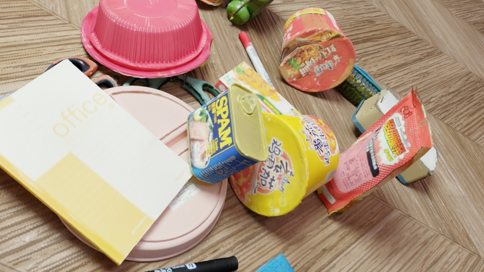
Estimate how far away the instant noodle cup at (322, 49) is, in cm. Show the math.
Edge pixels: (317, 7), (317, 92)
Actual size across the view ≈ 15.8 cm
Size in pixels = 92 - 7 = 85 px
Focal length ≈ 450 px
Depth = focal length × actual size / size in pixels = 450 × 15.8 / 85 = 83.6 cm
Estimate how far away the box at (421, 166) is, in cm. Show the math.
Edge pixels: (367, 98), (426, 177)
Actual size across the view ≈ 18.2 cm
Size in pixels = √((426 - 367)² + (177 - 98)²) = 99 px
Depth = focal length × actual size / size in pixels = 450 × 18.2 / 99 = 82.7 cm
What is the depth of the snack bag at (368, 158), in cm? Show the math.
Edge pixels: (324, 205), (426, 114)
Actual size across the view ≈ 19.8 cm
Size in pixels = √((426 - 324)² + (205 - 114)²) = 137 px
Depth = focal length × actual size / size in pixels = 450 × 19.8 / 137 = 65.0 cm
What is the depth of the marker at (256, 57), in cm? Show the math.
Edge pixels: (243, 31), (271, 86)
Actual size across the view ≈ 11.1 cm
Size in pixels = √((271 - 243)² + (86 - 31)²) = 62 px
Depth = focal length × actual size / size in pixels = 450 × 11.1 / 62 = 80.6 cm
